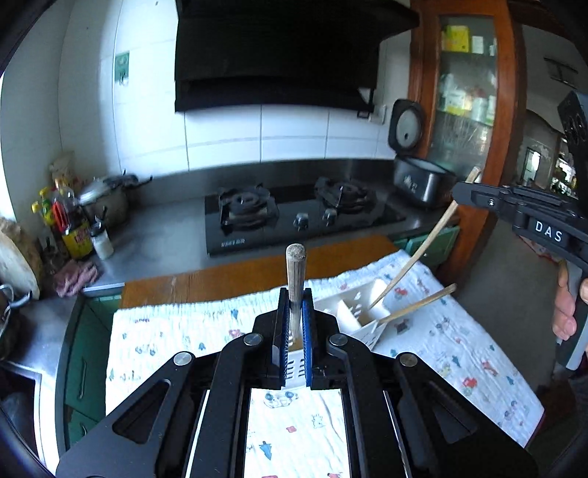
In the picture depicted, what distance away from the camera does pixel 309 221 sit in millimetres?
786

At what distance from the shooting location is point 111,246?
1.839 feet

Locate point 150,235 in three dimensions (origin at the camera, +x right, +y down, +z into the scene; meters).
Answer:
(-0.501, -0.008, 0.661)

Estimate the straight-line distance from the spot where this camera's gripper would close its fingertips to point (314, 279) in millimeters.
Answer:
406

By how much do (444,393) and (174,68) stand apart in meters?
0.959

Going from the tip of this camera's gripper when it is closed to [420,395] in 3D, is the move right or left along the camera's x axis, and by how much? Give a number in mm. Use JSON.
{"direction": "right", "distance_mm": 35}

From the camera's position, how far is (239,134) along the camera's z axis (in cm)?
88.0

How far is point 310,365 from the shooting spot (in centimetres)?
6.8

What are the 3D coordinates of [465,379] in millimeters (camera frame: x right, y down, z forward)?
(323, 271, 276)

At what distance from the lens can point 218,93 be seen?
704 mm

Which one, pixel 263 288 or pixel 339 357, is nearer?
pixel 339 357

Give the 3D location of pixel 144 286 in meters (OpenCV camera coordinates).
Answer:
(-0.378, 0.121, 0.463)

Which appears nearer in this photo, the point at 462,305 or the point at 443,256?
the point at 443,256

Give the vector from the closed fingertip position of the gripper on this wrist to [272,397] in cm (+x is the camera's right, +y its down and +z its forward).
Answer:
(-3.8, 21.4, 15.7)

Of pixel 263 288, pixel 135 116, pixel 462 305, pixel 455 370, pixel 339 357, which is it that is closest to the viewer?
pixel 339 357

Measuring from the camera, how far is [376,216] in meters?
0.847

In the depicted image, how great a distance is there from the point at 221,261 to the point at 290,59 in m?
0.786

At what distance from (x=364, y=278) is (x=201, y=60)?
35.29 inches

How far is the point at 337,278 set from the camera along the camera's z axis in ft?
1.718

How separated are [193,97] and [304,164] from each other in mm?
589

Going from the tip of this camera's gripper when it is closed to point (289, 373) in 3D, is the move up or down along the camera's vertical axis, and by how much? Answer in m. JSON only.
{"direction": "down", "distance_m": 0.145}

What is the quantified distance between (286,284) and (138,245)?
0.509 metres

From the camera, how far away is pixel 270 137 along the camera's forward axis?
3.078ft

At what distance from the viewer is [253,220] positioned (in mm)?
762

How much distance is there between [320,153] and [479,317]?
144.9 cm

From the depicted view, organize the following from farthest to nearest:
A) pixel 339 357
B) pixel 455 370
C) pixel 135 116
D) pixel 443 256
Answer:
pixel 443 256 → pixel 135 116 → pixel 455 370 → pixel 339 357

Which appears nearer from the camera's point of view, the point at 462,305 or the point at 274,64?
the point at 274,64
